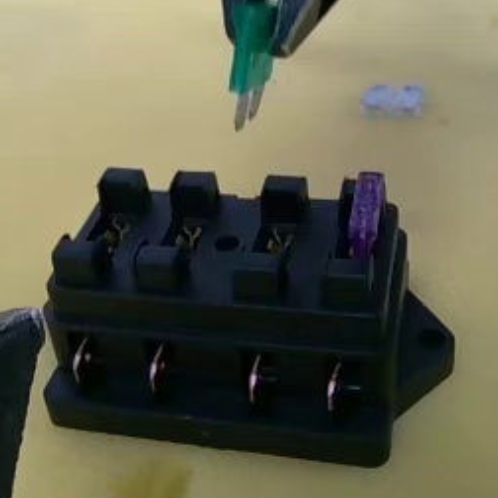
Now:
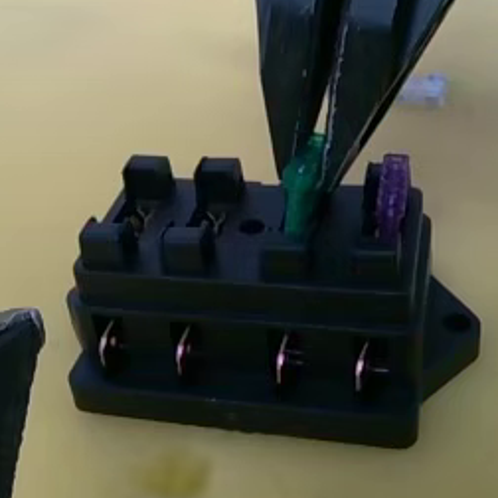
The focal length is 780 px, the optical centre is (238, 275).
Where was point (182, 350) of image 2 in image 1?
[156, 368]
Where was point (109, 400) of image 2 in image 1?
[84, 416]
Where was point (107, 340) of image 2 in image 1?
[81, 357]
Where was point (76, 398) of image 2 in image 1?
[51, 413]
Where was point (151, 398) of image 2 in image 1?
[130, 408]
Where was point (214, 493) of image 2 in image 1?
out of view
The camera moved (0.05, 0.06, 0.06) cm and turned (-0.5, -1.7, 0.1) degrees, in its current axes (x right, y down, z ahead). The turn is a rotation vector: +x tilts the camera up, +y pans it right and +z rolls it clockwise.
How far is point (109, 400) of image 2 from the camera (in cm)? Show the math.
Match in image 1: (84, 416)
Lens distortion: small
Without the rotation = (84, 416) rotated by (0.5, 1.7, -0.1) degrees = (108, 408)
Shift in y = 408 − 400 = 8 px, too small to triangulate
Depth by eye ≈ 14.7 cm
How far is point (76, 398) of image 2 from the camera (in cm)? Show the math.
Match in image 1: (51, 413)
Lens distortion: small
Without the rotation = (51, 413) rotated by (0.5, 1.7, -0.1) degrees = (76, 405)
Shift in y = 405 − 398 = 7 px, too small to triangulate
Depth by eye ≈ 14.9 cm
